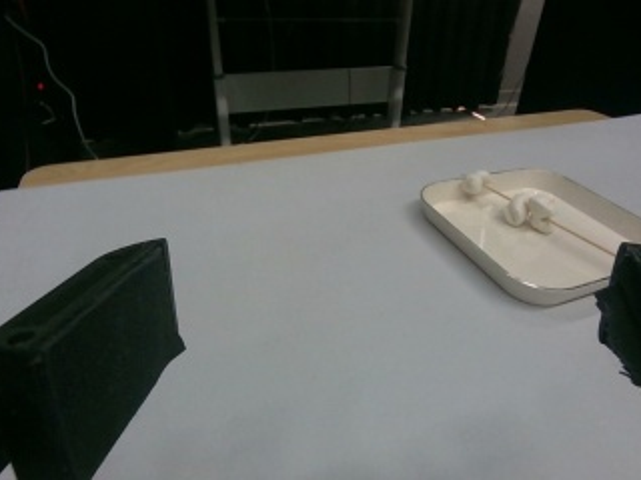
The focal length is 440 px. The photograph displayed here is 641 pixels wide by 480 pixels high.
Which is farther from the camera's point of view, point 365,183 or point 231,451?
point 365,183

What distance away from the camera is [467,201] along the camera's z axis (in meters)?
0.376

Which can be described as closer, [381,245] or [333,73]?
[381,245]

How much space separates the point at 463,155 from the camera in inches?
18.38

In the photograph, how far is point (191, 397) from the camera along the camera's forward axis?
0.212 meters

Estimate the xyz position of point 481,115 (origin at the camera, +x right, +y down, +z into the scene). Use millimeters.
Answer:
(974, -757, 2563)

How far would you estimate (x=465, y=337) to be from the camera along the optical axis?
0.801 ft

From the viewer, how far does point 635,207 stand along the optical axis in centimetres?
37.5

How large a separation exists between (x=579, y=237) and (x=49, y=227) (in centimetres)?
40.5

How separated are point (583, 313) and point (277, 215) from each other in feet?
0.752

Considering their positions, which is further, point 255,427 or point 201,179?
point 201,179

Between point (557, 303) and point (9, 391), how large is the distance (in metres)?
0.279

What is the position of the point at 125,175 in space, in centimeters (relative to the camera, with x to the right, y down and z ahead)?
(-19.7, -6.6, 45.2)

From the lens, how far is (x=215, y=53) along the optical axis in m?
1.586

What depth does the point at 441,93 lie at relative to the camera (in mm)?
2396

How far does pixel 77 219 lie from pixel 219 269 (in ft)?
0.442

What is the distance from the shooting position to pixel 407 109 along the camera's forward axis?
2.371 metres

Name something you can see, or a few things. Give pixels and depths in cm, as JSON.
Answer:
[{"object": "tray", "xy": [483, 263], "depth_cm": 28.4}]
